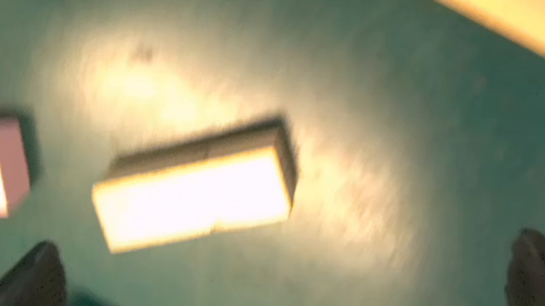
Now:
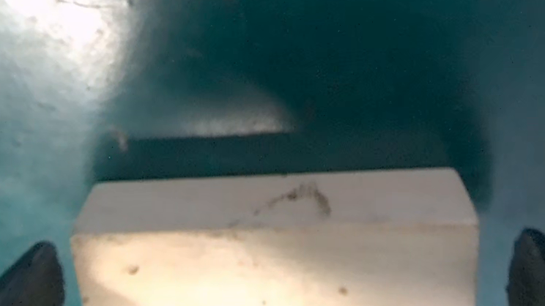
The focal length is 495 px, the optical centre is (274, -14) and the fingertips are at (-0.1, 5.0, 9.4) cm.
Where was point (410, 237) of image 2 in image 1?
[244, 162]
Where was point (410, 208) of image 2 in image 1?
[247, 149]
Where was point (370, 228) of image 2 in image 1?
[225, 161]
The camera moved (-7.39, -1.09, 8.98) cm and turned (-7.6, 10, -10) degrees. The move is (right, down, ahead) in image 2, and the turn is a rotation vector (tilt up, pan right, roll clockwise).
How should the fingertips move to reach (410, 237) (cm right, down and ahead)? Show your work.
In image 1: (244, 162)
Lens distortion: small
Without the rotation = (244, 162) rotated by (7.6, -10, 10) degrees = (134, 80)
Disparity in x = 134 - 410 = -276 px
Pixels from centre = 134 - 274 = -140 px
Depth = (focal length · move right - pixels from centre · move ahead) / disparity = (495 · (-7.39) - (-140) · 8.98) / (-276) = (-3658.05 - (-1257.2)) / (-276) = -2400.85 / (-276) = 8.7 cm
Right of the camera ≈ 2.4 cm
Down from the camera ≈ 4.1 cm
Offset = (right, down, depth) - fingertips = (2.4, 4.1, 8.7) - (-0.1, 5.0, 9.4) = (2.5, -0.9, -0.7) cm
Would closing now pinch that exact spot? maybe
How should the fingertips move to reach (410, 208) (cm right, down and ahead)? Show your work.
In image 1: (247, 149)
Lens distortion: small
Without the rotation = (247, 149) rotated by (7.6, -10, 10) degrees = (139, 68)
Disparity in x = 139 - 410 = -271 px
Pixels from centre = 139 - 274 = -135 px
Depth = (focal length · move right - pixels from centre · move ahead) / disparity = (495 · (-7.39) - (-135) · 8.98) / (-271) = (-3658.05 - (-1212.3)) / (-271) = -2445.75 / (-271) = 9.0 cm
Right of the camera ≈ 2.5 cm
Down from the camera ≈ 3.8 cm
Offset = (right, down, depth) - fingertips = (2.5, 3.8, 9.0) - (-0.1, 5.0, 9.4) = (2.6, -1.2, -0.4) cm
Would closing now pinch that exact spot? maybe
